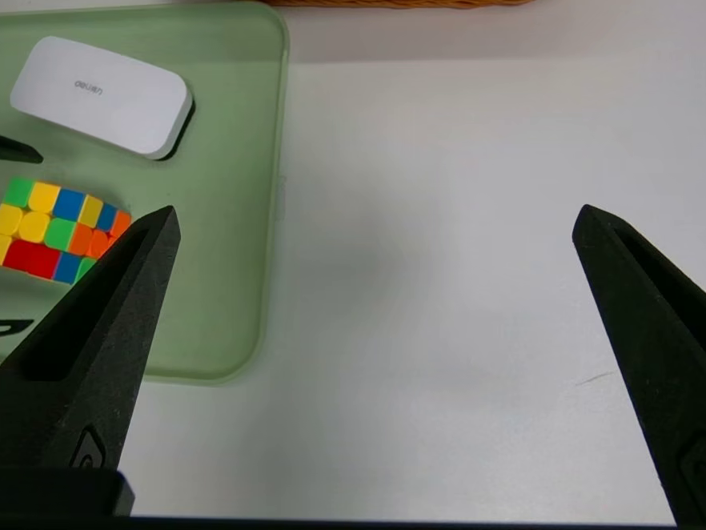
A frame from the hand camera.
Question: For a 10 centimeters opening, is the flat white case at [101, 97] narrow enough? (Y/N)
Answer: Y

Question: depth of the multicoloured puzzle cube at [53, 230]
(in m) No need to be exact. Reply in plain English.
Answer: The range from the camera to the multicoloured puzzle cube at [53, 230] is 0.31 meters.

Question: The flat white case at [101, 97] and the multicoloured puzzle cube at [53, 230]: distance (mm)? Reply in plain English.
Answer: The distance from the flat white case at [101, 97] to the multicoloured puzzle cube at [53, 230] is 102 millimeters.

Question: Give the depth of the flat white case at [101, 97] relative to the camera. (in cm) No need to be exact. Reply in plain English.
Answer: The flat white case at [101, 97] is at a depth of 35 centimeters.

